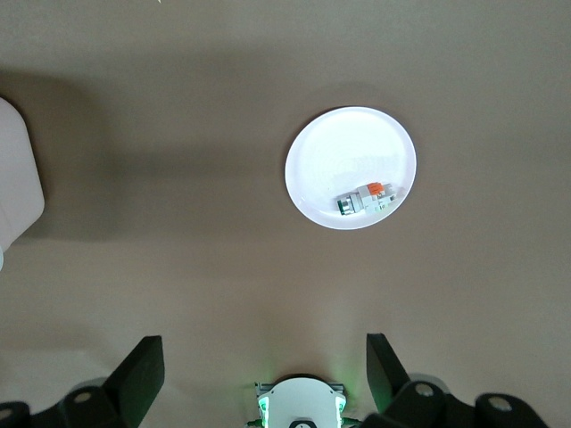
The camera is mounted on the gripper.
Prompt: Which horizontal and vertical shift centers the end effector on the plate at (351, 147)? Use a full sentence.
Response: To point right at the plate at (351, 147), I need to shift 4.1 inches to the right and 4.6 inches up.

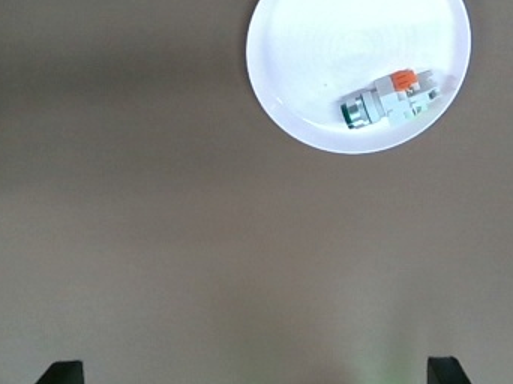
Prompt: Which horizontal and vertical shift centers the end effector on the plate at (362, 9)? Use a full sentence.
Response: To point right at the plate at (362, 9), I need to shift 2.7 inches to the right and 5.7 inches up.

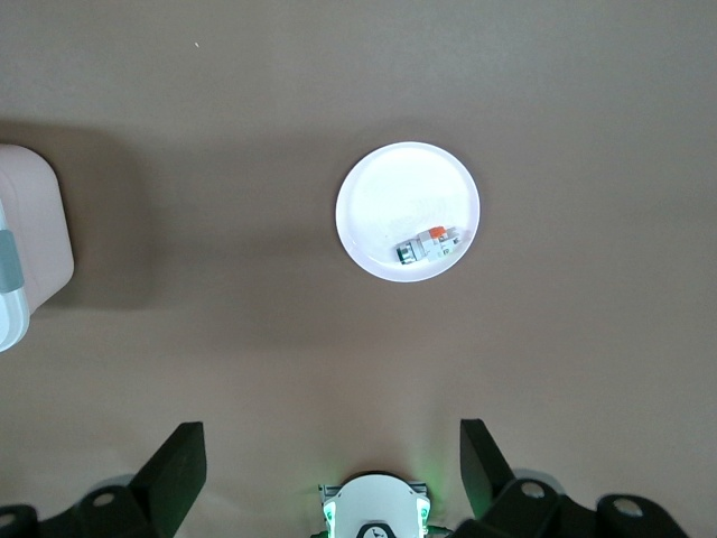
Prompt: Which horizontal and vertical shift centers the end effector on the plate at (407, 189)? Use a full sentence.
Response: To point right at the plate at (407, 189), I need to shift 2.9 inches to the right and 4.6 inches up.

